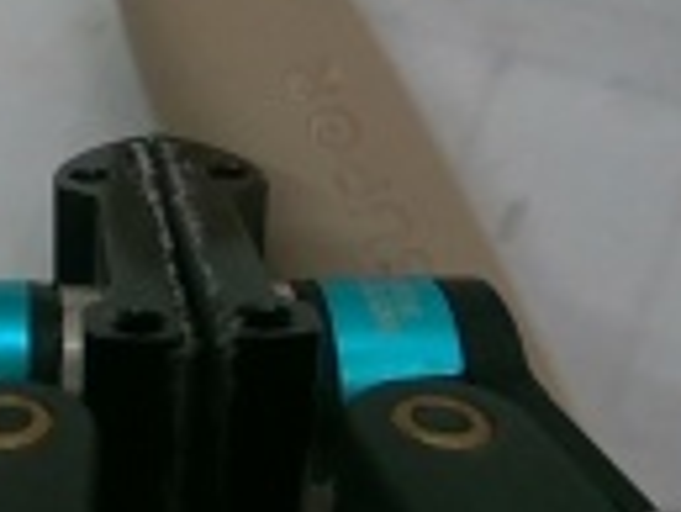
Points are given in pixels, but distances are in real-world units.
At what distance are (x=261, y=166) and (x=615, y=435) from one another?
1.56 inches

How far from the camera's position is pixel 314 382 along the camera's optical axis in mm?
77

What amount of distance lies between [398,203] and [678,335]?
3.0cm

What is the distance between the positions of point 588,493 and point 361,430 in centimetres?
1.2

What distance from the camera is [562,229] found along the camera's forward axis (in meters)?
0.116

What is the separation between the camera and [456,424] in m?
0.073

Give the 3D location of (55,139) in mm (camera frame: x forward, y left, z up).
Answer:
(125, 31, 13)

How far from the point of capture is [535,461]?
0.226 feet

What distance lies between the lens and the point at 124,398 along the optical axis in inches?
2.92

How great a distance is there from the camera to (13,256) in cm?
12.2

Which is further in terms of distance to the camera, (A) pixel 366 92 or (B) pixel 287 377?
(A) pixel 366 92

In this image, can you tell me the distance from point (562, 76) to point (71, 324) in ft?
0.199

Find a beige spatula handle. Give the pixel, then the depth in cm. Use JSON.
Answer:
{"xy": [287, 60], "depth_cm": 10.0}

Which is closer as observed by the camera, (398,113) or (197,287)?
(197,287)

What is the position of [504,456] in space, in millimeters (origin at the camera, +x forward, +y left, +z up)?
(69, -9, -11)

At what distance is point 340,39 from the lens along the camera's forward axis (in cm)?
10.4

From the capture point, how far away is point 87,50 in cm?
12.7
